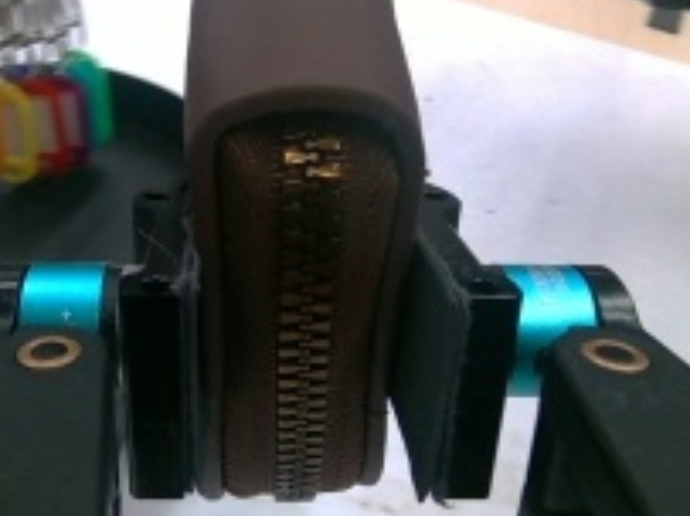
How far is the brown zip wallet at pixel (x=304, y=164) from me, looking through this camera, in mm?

78mm

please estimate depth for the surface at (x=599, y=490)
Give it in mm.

66mm

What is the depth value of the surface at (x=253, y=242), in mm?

82mm

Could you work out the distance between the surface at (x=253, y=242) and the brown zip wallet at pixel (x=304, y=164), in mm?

11mm

